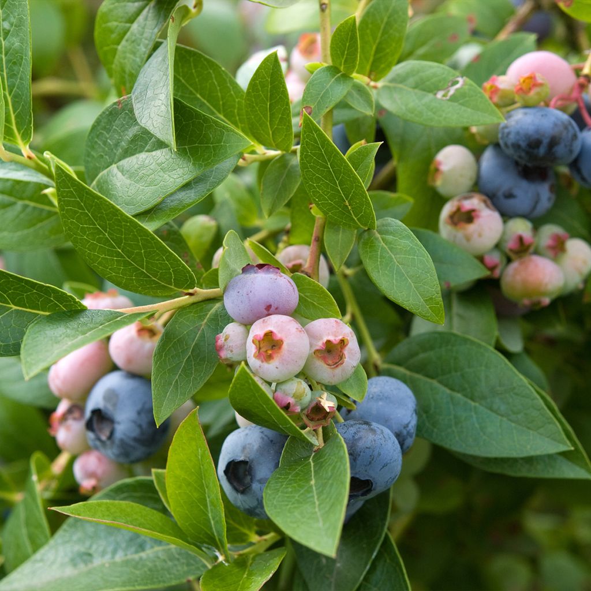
* **measured depth of the berry cluster at <106, 401>:** 22.7 cm
* **dist the green leaf at <472, 397> to the cluster of blueberries at <303, 393>:** 5.1 cm
* **the unripe pink blueberry at <260, 294> depth (from camera):** 18.2 cm
* **distance camera to the cluster of blueberries at <303, 393>:** 18.0 cm
